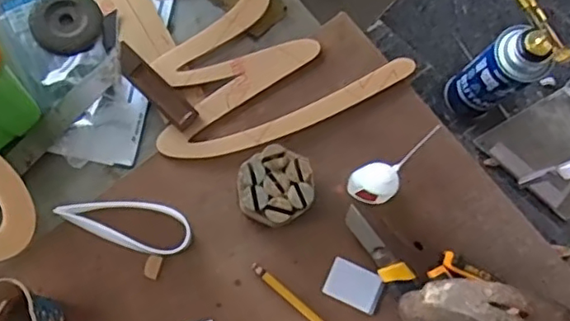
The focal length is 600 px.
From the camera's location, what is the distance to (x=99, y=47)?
64.5 cm

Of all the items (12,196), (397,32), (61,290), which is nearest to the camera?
(12,196)

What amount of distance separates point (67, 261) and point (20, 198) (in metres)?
0.16

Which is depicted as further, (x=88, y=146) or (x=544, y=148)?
(x=544, y=148)

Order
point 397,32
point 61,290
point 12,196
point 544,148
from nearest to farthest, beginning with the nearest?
point 12,196
point 61,290
point 544,148
point 397,32

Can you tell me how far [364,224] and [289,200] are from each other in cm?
9.1

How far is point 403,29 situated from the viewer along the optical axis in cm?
87.2

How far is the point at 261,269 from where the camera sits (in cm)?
59.8

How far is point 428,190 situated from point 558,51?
0.21m

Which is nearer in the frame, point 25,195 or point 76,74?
point 25,195

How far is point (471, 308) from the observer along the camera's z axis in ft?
1.30

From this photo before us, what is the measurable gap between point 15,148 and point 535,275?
21.29 inches

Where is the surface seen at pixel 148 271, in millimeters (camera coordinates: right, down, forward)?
(-136, 110, 587)

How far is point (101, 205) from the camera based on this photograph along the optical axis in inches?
22.26

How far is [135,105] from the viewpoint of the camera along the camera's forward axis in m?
0.64

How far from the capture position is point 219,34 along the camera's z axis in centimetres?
64.5

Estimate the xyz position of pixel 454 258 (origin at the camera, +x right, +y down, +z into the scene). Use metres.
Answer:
(0.165, 0.096, 0.603)

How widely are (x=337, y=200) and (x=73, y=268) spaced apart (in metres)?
0.28

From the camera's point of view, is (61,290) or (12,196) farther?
(61,290)

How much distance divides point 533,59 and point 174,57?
0.39 metres

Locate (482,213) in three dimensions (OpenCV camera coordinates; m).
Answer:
(0.199, 0.054, 0.629)

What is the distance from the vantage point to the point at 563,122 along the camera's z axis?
679 millimetres

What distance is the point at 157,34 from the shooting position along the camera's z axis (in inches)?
25.58
